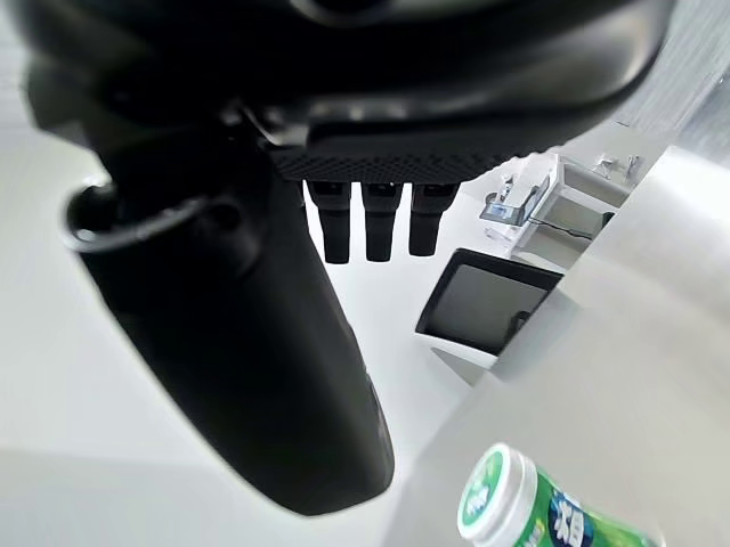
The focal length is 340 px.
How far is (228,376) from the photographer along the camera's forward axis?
0.247 ft

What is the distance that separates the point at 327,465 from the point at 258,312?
0.050 meters

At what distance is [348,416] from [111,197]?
0.234 ft

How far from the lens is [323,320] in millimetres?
82

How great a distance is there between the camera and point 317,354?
81 mm

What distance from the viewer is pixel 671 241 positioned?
0.374 m

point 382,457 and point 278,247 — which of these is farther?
point 382,457

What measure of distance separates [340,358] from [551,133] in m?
0.065

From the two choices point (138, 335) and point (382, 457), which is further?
point (382, 457)

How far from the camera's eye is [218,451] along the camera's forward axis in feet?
0.278

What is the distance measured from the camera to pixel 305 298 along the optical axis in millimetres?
77

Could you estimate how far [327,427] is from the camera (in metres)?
0.088

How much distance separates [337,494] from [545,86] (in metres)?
0.109

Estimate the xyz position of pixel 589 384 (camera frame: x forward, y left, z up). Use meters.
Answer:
(0.374, -0.244, -0.108)

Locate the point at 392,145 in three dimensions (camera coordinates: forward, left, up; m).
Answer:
(0.063, -0.005, 0.026)

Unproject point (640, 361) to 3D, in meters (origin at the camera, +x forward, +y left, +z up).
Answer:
(0.327, -0.262, -0.073)

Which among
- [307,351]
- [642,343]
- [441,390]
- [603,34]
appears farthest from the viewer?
[441,390]

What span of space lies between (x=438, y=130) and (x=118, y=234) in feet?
0.195

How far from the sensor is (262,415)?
0.266ft

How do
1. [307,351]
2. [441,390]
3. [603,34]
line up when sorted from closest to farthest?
[603,34]
[307,351]
[441,390]

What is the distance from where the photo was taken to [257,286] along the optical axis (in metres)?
0.069
